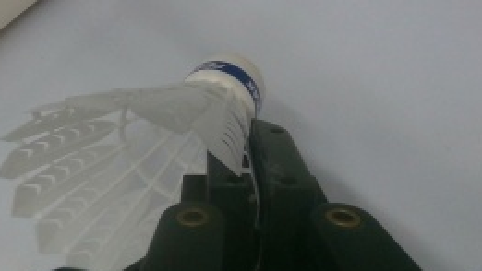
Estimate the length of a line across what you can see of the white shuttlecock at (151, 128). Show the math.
True span ≈ 10.3 cm
Endpoints: (37, 228), (236, 55)
Span in the image = √((236 − 37)² + (228 − 55)²) = 264 px
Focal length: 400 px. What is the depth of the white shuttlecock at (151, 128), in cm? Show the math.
Distance = focal length × true span / span in the image = 400 × 10.3 / 264 = 15.6 cm
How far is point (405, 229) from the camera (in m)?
0.159
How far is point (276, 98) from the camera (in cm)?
18.2
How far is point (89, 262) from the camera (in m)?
0.148
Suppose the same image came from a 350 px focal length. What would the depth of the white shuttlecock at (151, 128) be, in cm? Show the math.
Distance = focal length × true span / span in the image = 350 × 10.3 / 264 = 13.7 cm
